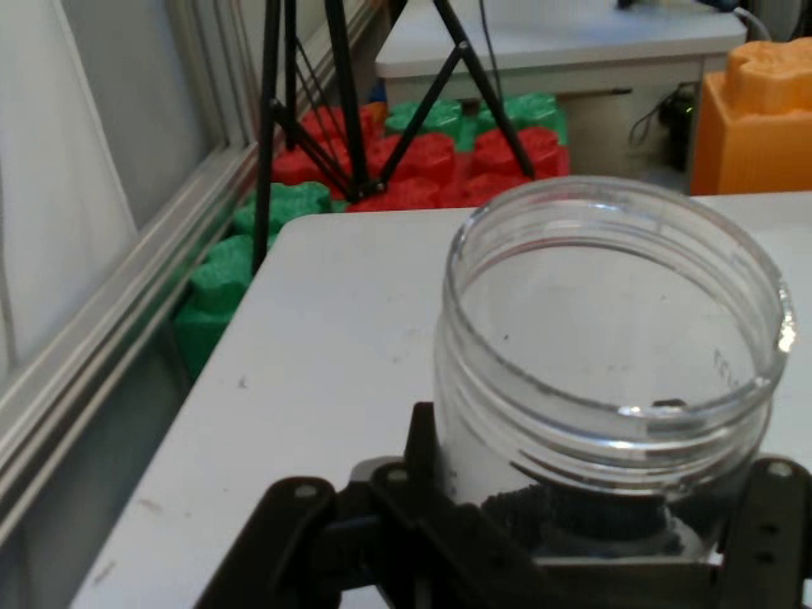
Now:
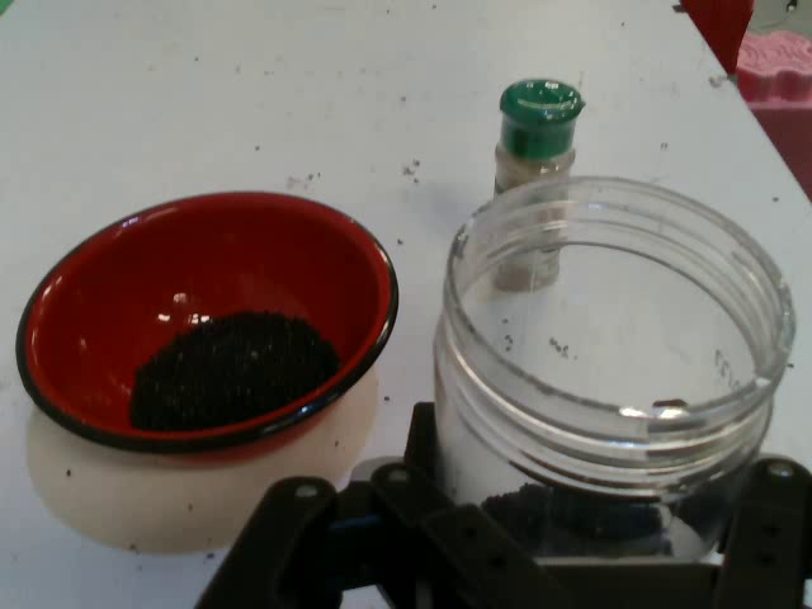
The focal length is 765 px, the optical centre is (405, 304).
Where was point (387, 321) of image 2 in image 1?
out of view
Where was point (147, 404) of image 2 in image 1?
out of view
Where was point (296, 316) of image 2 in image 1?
out of view
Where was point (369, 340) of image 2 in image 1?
out of view
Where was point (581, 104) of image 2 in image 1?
out of view
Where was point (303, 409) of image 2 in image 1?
out of view
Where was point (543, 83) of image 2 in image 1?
out of view
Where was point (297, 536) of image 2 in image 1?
on the gripper
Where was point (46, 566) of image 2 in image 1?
out of view
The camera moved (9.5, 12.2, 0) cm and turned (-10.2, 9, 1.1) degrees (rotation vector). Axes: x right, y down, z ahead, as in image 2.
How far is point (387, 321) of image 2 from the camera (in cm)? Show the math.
Match in image 1: out of view, so can't triangulate
Estimated depth ≈ 31.2 cm
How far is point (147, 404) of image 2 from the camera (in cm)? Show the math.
Match in image 1: out of view, so can't triangulate
Estimated depth ≈ 35.0 cm
